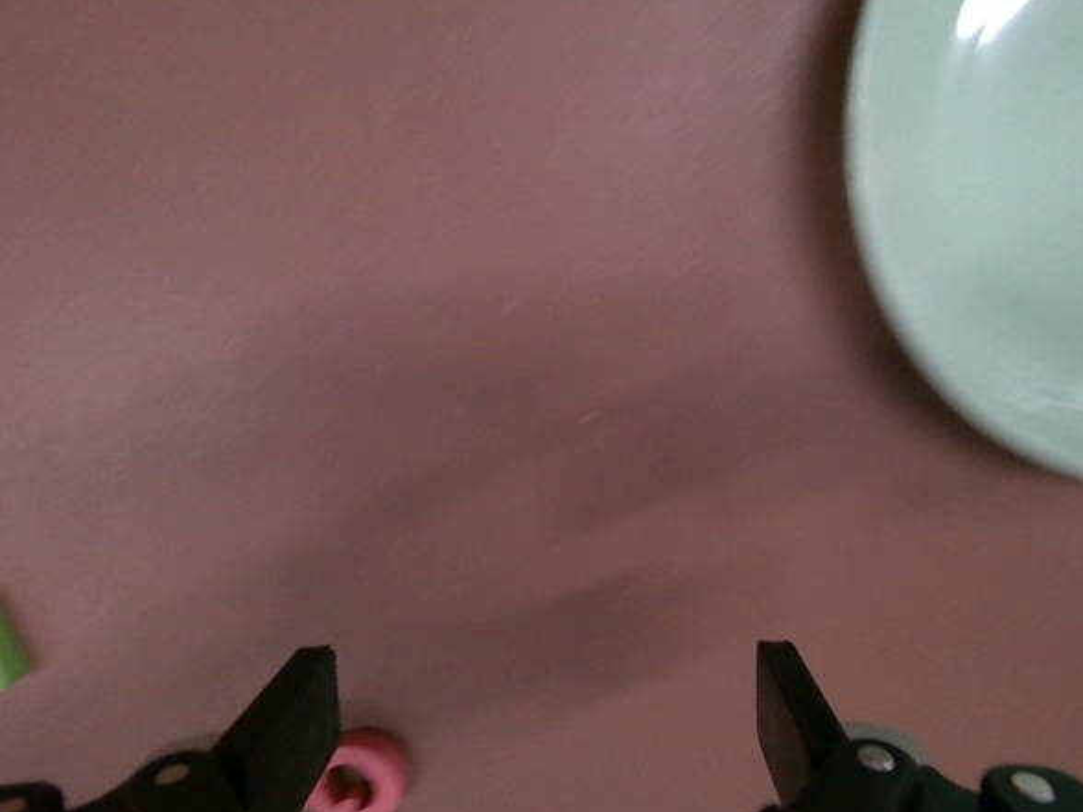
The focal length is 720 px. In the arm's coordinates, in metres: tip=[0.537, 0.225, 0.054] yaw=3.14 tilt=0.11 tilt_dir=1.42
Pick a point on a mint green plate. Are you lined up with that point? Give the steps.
Mint green plate: pixel (1013, 104)
Going straight down, the gripper lands at: (559, 548)
Gap right in the picture ≈ 0.125 m
Gap up in the picture ≈ 0.127 m
Picture right, in the arm's axes = (cos(yaw), sin(yaw)) = (cos(3.14), sin(3.14)) = (-1.000, 0.002)
Picture up, in the arm's axes = (-sin(yaw), cos(yaw)) = (-0.002, -1.000)
Move = gap right × picture right + gap up × picture up = 0.125 × (-1.000, 0.002) + 0.127 × (-0.002, -1.000) = (-0.125, -0.127) m
Target = tip + move = (0.537, 0.225) + (-0.125, -0.127) = (0.412, 0.098) m
Length of the move = √((-0.125)² + (-0.127)²) = 0.178 m
Lined up (within 0.02 m)? 0.178 ≥ 0.02, so no
